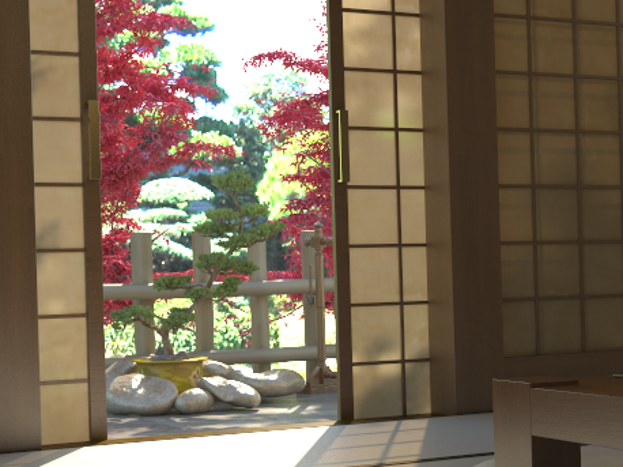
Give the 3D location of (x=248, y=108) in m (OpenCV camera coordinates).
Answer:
(-0.61, -1.20, 11.59)

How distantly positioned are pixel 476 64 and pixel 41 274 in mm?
2062

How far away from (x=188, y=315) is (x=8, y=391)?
2.46 meters

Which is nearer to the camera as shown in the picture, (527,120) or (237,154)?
(527,120)

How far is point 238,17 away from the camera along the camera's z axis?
11602mm

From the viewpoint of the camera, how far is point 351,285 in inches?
202

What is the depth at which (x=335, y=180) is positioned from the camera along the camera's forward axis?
201 inches

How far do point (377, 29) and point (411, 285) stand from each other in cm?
111

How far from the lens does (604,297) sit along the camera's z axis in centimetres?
562

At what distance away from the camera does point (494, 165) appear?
5.25m

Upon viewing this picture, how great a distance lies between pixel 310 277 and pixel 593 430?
5199mm

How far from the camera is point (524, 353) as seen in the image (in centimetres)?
540

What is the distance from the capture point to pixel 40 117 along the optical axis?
4.52 meters

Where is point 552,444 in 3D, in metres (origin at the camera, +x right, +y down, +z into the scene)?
(0.51, 0.45, 2.58)

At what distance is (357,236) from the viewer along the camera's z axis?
16.9ft

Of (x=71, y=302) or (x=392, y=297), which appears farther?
(x=392, y=297)

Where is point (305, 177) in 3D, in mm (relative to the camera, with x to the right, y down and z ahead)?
(-54, -448, 9787)

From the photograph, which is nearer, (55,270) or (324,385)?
(55,270)

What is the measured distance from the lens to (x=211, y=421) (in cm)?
598

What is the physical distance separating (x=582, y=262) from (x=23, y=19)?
8.99ft

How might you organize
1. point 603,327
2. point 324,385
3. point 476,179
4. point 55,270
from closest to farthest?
1. point 55,270
2. point 476,179
3. point 603,327
4. point 324,385

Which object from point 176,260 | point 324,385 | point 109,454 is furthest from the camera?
point 176,260

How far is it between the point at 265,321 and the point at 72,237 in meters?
3.33
